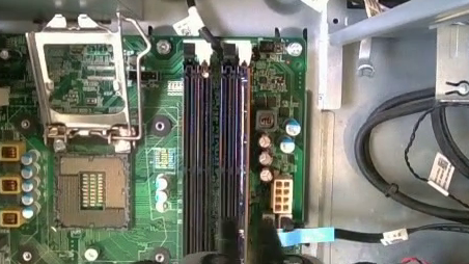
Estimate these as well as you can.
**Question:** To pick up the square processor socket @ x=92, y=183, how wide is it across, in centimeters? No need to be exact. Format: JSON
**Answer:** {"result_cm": 4}

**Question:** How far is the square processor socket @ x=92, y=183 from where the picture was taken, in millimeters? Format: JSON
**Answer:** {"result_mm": 229}

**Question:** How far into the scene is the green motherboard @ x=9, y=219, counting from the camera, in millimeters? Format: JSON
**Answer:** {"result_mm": 225}

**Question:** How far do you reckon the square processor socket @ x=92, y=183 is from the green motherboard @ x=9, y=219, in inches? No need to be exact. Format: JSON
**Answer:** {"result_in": 2}

